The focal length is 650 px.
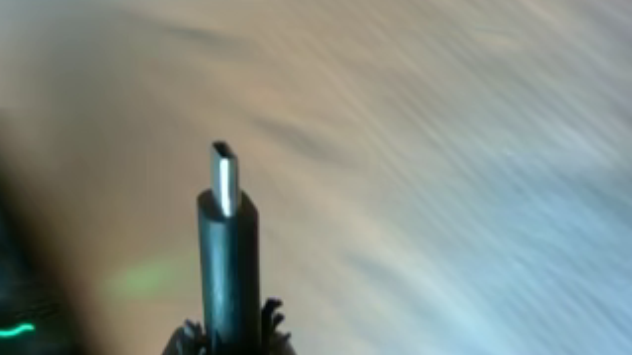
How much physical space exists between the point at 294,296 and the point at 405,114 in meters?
0.080

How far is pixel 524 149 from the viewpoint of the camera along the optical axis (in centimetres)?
13.7

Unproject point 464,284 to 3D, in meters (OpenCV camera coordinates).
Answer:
(0.034, 0.025, 0.157)

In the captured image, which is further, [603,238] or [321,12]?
[321,12]

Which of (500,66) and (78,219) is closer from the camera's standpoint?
(500,66)

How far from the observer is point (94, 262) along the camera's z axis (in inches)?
13.03

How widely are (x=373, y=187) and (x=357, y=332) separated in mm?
46

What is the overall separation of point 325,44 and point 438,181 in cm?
4.8

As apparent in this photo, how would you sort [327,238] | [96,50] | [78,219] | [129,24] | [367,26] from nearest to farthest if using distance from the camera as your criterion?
[367,26], [327,238], [129,24], [96,50], [78,219]

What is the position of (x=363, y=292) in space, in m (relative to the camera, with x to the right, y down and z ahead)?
(0.013, 0.032, 0.185)

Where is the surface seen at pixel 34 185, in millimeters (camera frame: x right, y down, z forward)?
(-166, 5, 366)

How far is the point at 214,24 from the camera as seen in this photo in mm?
211

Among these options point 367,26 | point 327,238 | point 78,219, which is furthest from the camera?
point 78,219

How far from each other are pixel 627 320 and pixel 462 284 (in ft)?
0.121

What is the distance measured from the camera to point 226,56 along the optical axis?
21.0cm

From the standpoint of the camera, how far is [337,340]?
0.199 metres

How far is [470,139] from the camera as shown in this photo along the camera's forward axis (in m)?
0.147

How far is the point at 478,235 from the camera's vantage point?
15.1 centimetres

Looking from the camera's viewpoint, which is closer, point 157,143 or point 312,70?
point 312,70

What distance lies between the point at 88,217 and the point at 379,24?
23.4cm

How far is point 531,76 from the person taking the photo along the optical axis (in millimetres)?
132

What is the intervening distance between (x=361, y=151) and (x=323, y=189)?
0.80 inches

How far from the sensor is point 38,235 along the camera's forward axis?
358 mm
